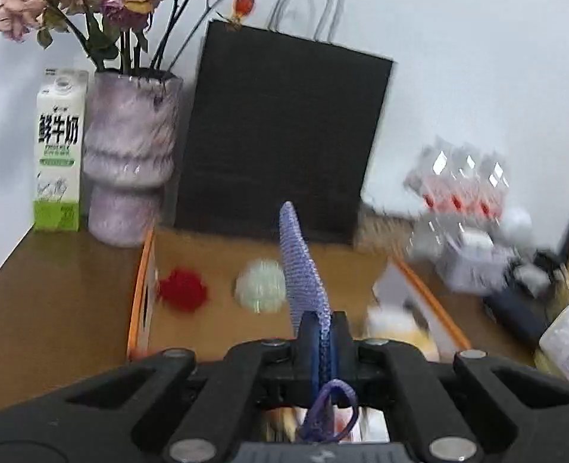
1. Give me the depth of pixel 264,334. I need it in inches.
~19.6 in.
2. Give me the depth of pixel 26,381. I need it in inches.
~13.8 in.
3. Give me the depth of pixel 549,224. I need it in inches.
~32.3 in.
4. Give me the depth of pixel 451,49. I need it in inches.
~25.7 in.
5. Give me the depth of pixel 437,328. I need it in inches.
~18.7 in.
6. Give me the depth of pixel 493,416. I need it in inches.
~2.8 in.
